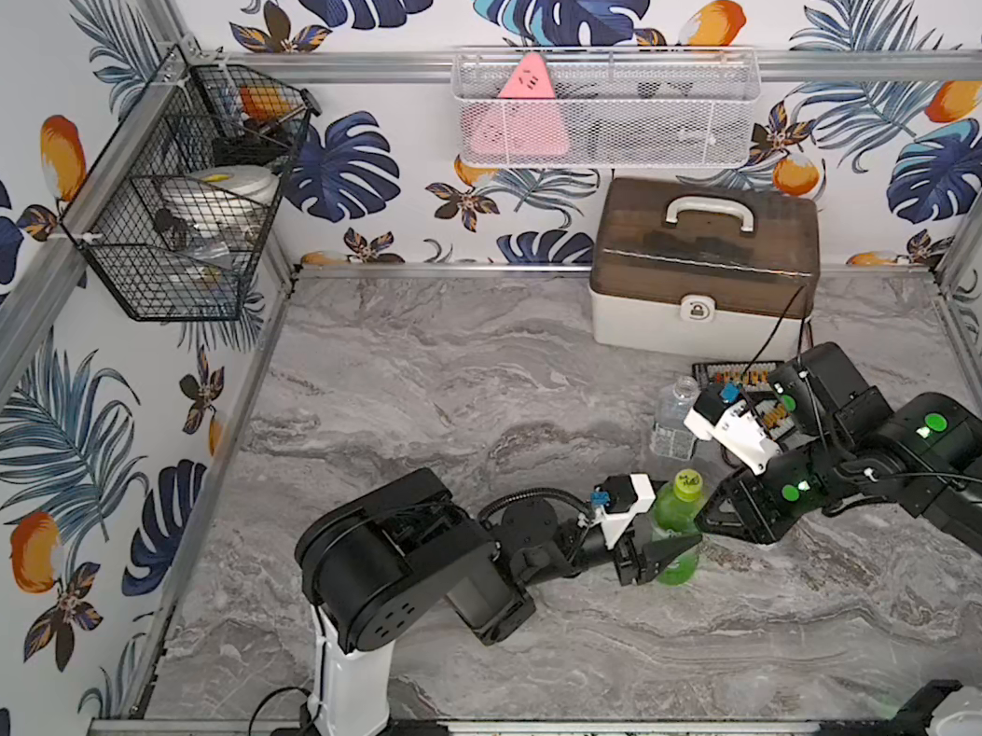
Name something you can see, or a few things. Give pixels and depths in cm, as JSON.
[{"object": "black wire basket", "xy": [174, 218], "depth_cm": 84.1}, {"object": "pink triangle card", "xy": [526, 119], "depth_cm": 92.0}, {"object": "brown lid storage box", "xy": [676, 268], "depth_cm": 96.8}]
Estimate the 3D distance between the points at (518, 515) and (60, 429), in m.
0.500
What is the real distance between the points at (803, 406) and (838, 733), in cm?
44.0
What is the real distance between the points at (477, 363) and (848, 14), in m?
0.722
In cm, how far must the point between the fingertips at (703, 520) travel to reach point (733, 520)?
3.0
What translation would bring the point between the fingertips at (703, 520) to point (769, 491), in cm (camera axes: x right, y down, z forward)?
4.4, -4.8, -8.9
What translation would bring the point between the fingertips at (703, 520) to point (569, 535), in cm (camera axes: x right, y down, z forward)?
-13.8, 3.0, 5.0
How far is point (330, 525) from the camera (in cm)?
51.9
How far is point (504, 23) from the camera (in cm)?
93.1
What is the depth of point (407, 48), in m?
0.923
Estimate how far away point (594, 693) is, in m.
0.810
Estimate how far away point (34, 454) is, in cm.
69.4
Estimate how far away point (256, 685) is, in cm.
82.0
